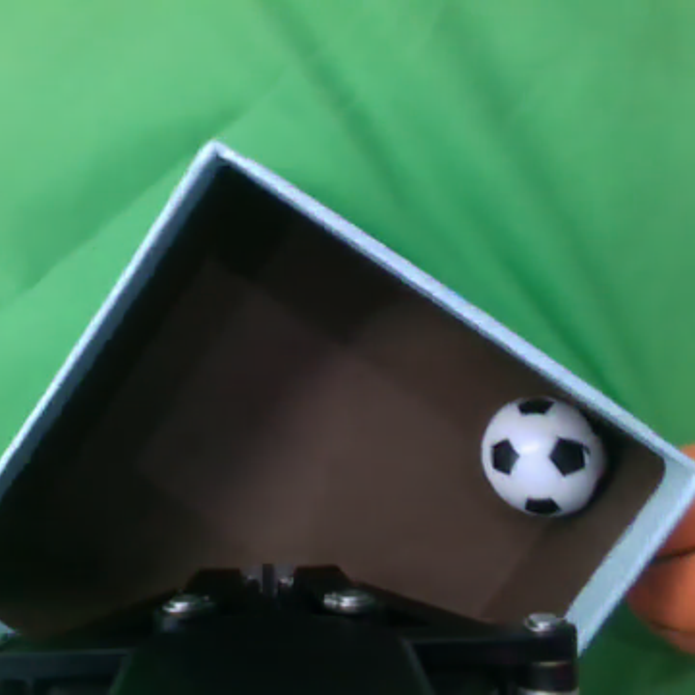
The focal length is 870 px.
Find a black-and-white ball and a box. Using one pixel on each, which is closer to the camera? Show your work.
Black-and-white ball: at (541, 450), depth ≈ 24.8 cm
Box: at (284, 383), depth ≈ 28.8 cm
Compare the depths: 24.8 < 28.8
Closer: black-and-white ball
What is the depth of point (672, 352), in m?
0.277
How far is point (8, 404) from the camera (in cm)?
30.3
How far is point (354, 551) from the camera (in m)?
0.289
